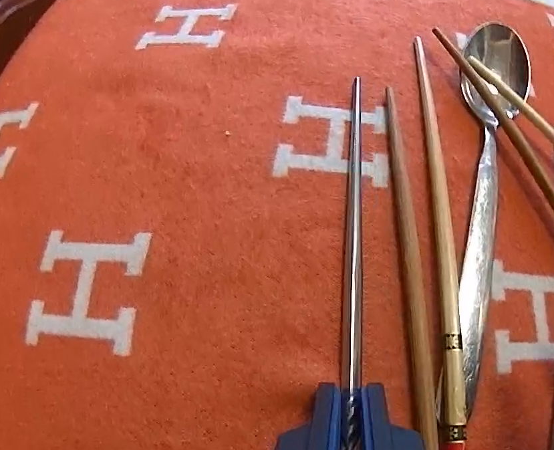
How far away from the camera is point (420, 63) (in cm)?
19.5

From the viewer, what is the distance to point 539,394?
0.121 m

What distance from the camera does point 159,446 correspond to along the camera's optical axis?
0.116 metres

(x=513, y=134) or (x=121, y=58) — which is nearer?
(x=513, y=134)

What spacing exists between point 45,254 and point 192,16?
151 mm

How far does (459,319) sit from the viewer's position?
0.423ft

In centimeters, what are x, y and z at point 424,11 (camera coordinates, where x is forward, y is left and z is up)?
(22.5, -8.6, 14.0)

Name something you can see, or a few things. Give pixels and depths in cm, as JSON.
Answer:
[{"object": "twisted-handled steel chopstick", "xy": [354, 237], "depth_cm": 14.8}, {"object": "large steel spoon", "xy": [496, 57], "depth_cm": 18.3}]

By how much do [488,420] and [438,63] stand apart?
17.8cm

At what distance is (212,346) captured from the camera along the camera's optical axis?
132 millimetres

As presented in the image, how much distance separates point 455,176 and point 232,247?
98 mm

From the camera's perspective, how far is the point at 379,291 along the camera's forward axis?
14.1 centimetres

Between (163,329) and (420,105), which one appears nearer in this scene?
(163,329)

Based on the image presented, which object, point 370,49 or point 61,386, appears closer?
point 61,386

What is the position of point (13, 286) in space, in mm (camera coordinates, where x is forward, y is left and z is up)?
(141, 108, -20)

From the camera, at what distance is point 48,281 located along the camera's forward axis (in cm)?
14.2

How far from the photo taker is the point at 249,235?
150mm

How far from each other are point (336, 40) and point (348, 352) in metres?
0.160
